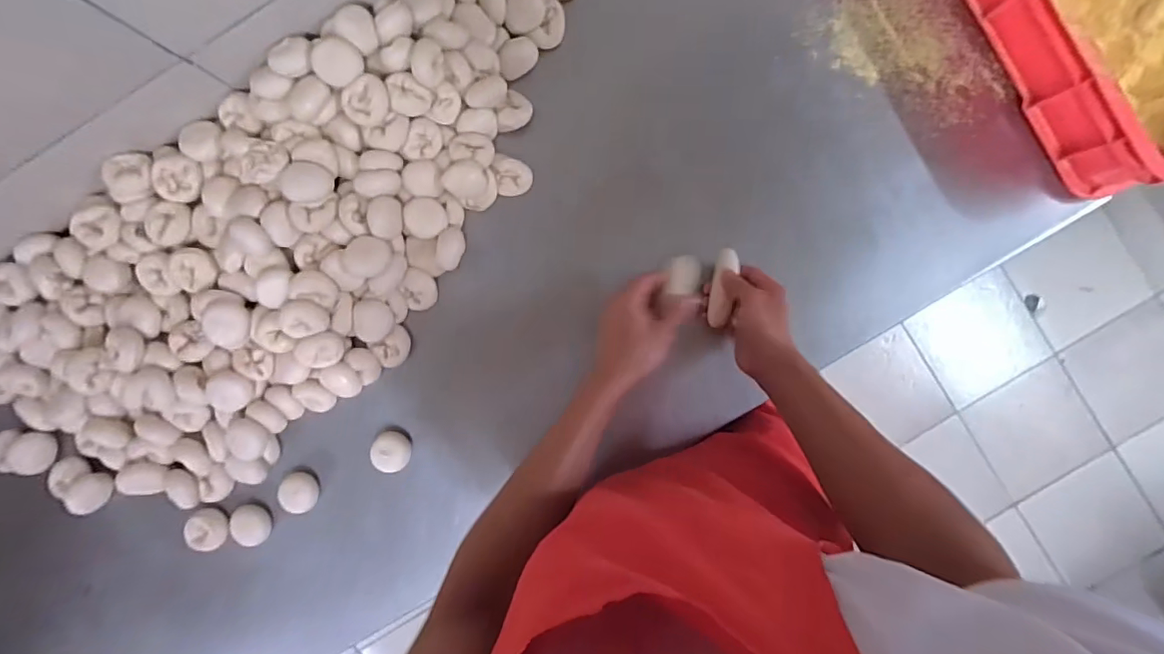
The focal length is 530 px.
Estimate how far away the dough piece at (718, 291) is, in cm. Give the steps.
Opposite edges: (731, 248), (714, 327)
Real size ≈ 9.0 cm
Apparent size = √((731 - 714)² + (327 - 248)²) = 81 px
Depth = focal length × real size / apparent size = 530 × 9.0 / 81 = 58.9 cm
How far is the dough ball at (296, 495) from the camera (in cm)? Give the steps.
Opposite edges: (298, 470), (298, 514)
Real size ≈ 5.3 cm
Apparent size = 514 - 470 = 44 px
Depth = focal length × real size / apparent size = 530 × 5.3 / 44 = 63.8 cm
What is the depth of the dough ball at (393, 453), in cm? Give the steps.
Opposite edges: (391, 428), (391, 473)
Real size ≈ 5.4 cm
Apparent size = 473 - 428 = 45 px
Depth = focal length × real size / apparent size = 530 × 5.4 / 45 = 63.6 cm
